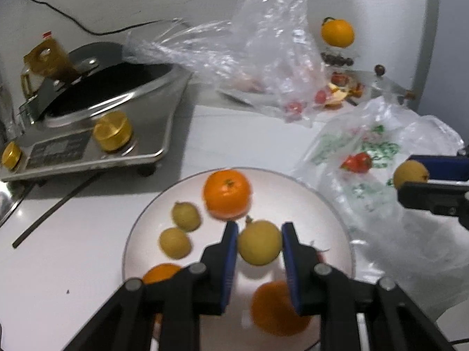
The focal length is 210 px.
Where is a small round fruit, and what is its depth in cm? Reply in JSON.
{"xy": [259, 244], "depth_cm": 10.2}
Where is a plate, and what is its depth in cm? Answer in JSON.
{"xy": [333, 215], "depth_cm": 16.9}
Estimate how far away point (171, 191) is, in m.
0.184
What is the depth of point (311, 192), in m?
0.186
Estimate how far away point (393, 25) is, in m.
0.548
